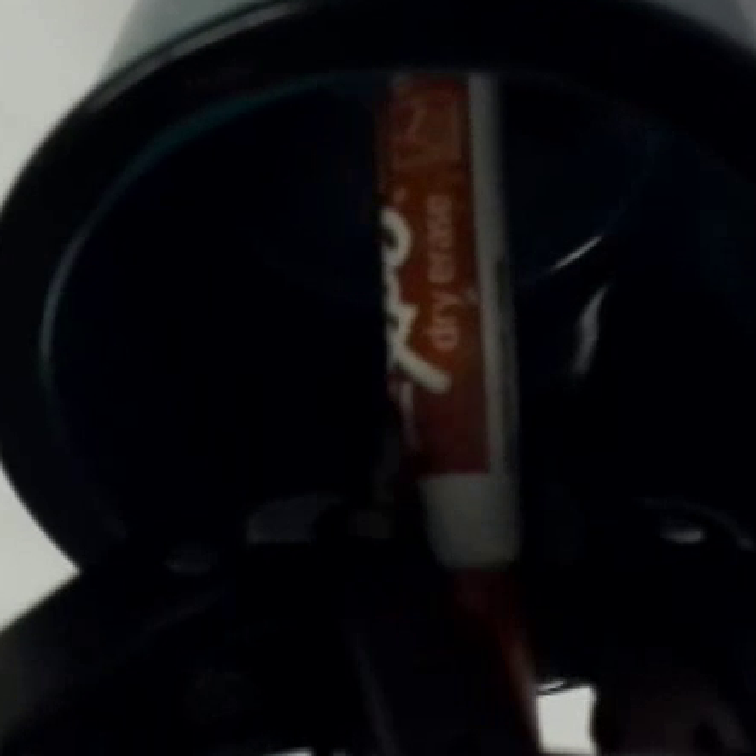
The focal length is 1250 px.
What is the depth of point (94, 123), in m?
0.127
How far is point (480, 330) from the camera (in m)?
0.148
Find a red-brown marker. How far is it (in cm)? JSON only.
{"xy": [449, 292], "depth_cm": 14.9}
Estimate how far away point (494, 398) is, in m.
0.147
